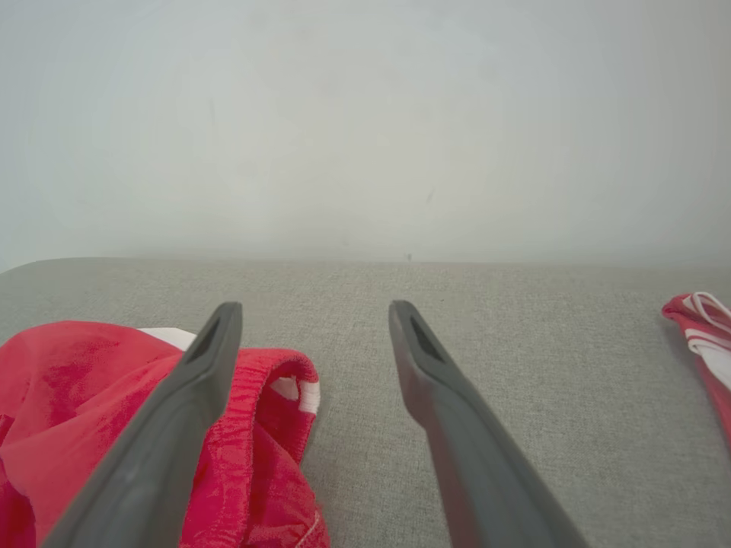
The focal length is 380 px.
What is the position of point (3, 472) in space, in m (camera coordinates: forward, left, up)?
(0.166, 0.183, -0.101)

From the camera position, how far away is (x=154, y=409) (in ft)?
0.219

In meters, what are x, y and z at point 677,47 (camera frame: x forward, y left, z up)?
(0.323, -0.261, 0.190)

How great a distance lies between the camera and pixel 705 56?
1.060ft

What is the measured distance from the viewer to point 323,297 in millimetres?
303

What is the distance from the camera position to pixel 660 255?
433mm

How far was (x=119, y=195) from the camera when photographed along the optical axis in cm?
53.8

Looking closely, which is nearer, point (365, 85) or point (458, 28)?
point (458, 28)

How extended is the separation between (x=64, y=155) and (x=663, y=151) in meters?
0.755

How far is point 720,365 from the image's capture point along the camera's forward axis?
197 mm

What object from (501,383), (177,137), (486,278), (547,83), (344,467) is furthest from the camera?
(177,137)

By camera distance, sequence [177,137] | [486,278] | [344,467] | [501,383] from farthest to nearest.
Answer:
[177,137], [486,278], [501,383], [344,467]

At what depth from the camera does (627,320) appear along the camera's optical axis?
25.6 centimetres

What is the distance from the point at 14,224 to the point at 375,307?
2.489 ft

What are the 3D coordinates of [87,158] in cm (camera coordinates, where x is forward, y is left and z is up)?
(50.9, 41.3, 17.2)

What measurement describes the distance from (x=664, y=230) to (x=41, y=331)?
1.869ft

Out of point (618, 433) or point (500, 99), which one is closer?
point (618, 433)

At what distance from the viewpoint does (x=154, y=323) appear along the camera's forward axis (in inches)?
11.48

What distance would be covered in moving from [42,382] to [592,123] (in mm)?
484

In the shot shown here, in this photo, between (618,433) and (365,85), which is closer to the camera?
(618,433)

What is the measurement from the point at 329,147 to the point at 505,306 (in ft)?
0.893

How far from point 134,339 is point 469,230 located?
0.372 metres

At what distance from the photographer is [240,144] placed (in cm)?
45.2
